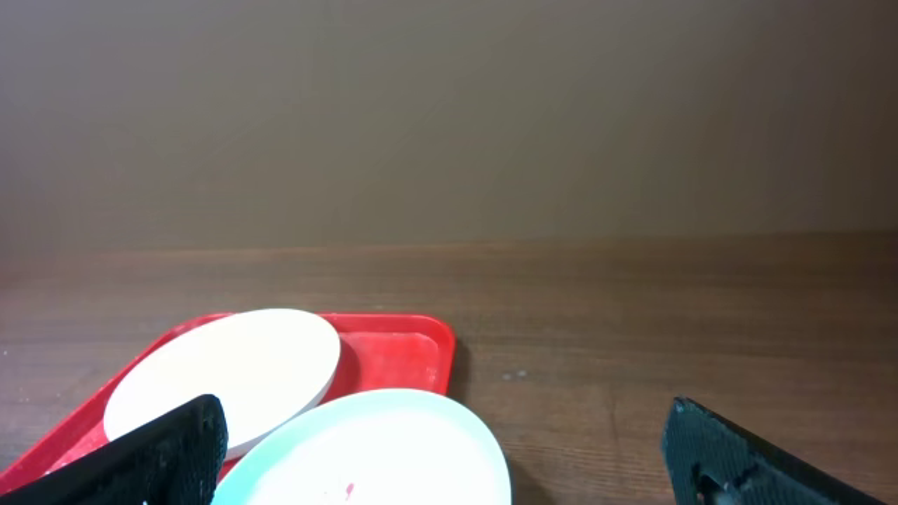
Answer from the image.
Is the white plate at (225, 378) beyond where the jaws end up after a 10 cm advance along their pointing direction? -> yes
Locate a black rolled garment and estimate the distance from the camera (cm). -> black rolled garment not found
